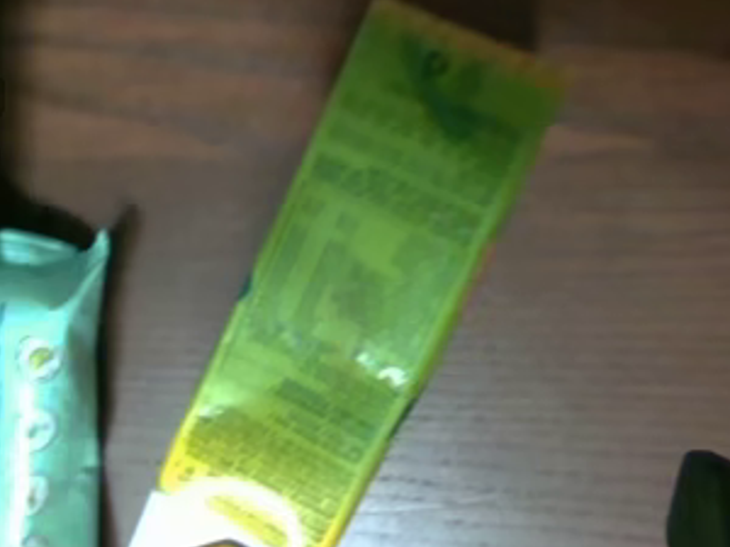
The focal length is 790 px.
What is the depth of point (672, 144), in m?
0.188
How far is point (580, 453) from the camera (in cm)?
20.1
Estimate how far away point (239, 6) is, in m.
0.211
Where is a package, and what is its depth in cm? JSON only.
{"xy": [422, 151], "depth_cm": 14.9}
